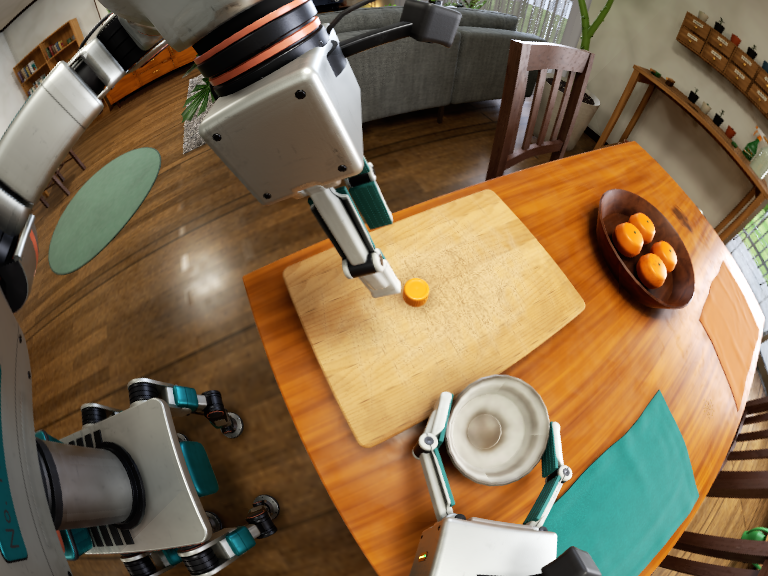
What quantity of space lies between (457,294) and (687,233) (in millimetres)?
729

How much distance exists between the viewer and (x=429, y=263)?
0.390 metres

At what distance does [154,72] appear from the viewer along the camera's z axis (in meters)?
2.365

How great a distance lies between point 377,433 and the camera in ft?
0.953

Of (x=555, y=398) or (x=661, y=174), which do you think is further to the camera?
(x=661, y=174)

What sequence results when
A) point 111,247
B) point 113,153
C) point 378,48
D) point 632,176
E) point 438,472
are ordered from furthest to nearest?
point 113,153
point 111,247
point 378,48
point 632,176
point 438,472

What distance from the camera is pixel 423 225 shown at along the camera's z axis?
0.420 m

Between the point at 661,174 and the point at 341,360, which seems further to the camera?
the point at 661,174

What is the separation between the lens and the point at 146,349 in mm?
1035

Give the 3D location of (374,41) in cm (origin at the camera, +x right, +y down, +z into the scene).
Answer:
(-0.5, -12.5, 11.6)

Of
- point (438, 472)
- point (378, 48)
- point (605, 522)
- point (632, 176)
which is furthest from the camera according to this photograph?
point (378, 48)

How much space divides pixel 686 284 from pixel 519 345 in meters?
0.431

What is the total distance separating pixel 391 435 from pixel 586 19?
7.649 ft

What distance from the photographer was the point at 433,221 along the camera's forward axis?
42.4cm

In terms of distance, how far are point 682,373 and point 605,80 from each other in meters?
2.441

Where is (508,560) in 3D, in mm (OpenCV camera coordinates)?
(85, 185, 131)

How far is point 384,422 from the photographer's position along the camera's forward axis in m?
0.296

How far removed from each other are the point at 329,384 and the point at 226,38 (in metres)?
0.314

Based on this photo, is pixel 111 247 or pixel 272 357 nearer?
pixel 272 357

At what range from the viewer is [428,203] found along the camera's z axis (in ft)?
1.543

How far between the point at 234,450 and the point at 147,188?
70.57 inches

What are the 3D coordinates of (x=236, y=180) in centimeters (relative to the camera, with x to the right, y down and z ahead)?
(-85.5, -62.3, 151.4)

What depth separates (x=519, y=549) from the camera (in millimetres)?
137
